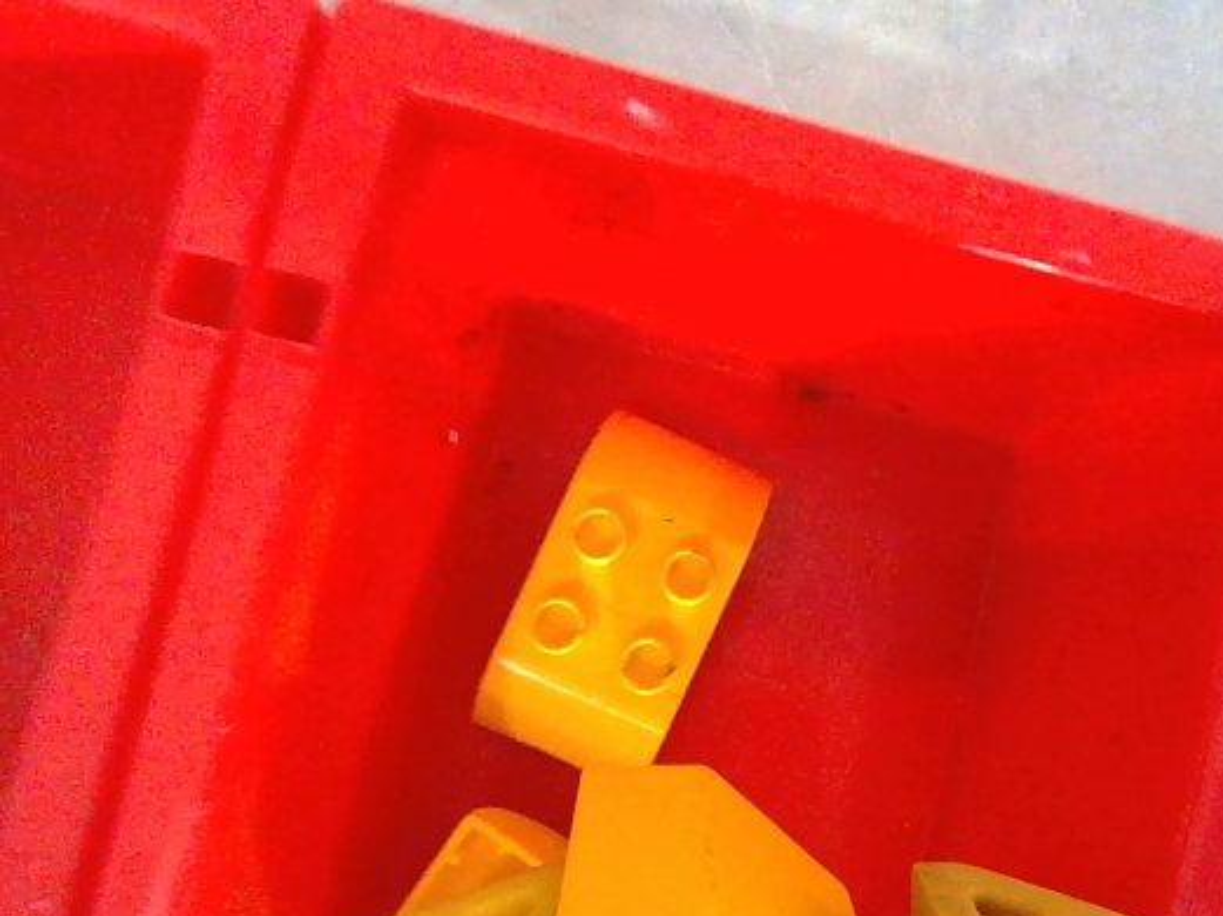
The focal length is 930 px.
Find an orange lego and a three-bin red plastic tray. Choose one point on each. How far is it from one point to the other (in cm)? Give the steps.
Orange lego: at (644, 550), depth ≈ 15.1 cm
Three-bin red plastic tray: at (1130, 546), depth ≈ 12.7 cm
Offset across the image ≈ 6.9 cm
Depth offset = 15.1 − 12.7 = 2.4 cm
Straight-line distance = √(offset across the image² + depth offset²) = √(6.9² + 2.4²) = 7.3 cm
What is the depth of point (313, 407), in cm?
9.7
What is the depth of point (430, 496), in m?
0.141
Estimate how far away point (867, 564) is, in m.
0.177
